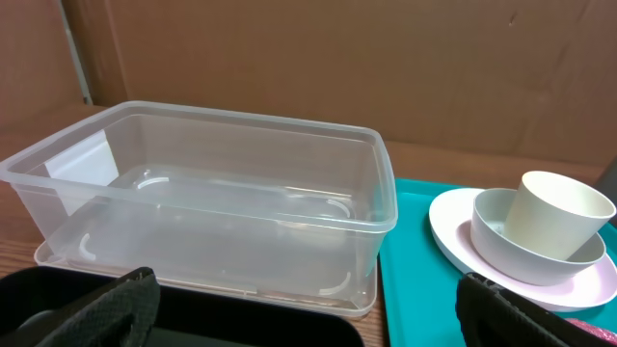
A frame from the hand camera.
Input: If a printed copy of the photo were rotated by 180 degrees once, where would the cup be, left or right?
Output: Left
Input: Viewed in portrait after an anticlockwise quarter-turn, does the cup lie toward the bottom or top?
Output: Top
